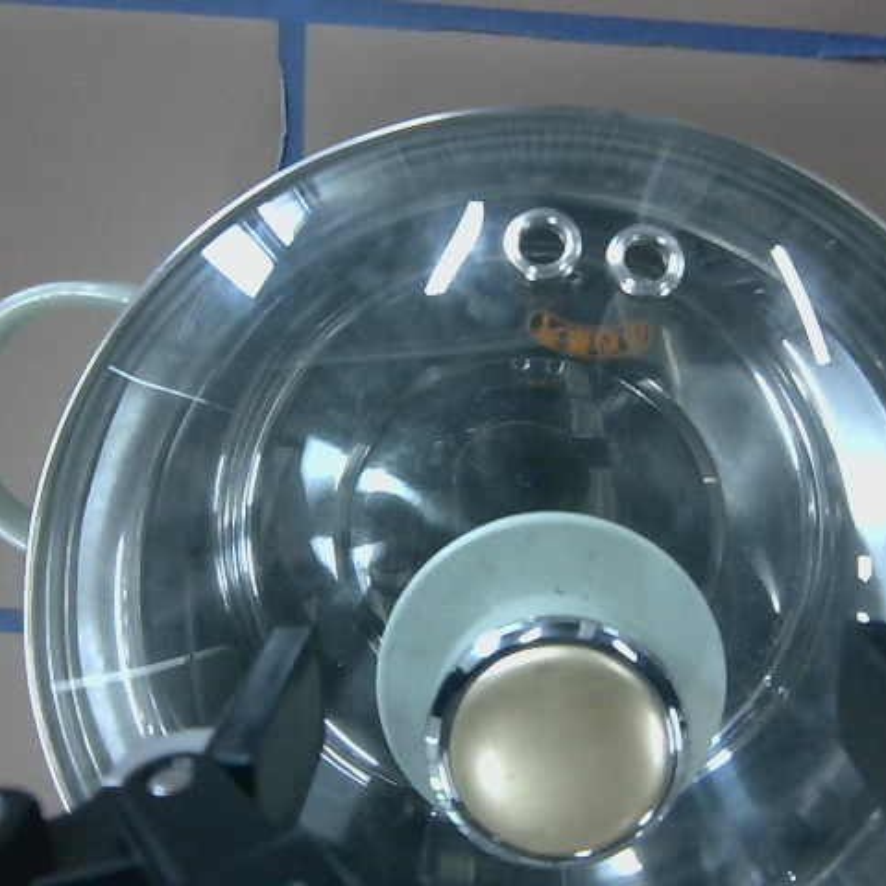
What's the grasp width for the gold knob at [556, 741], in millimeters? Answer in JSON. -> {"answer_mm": 37}
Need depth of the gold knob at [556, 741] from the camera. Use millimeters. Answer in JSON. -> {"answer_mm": 141}
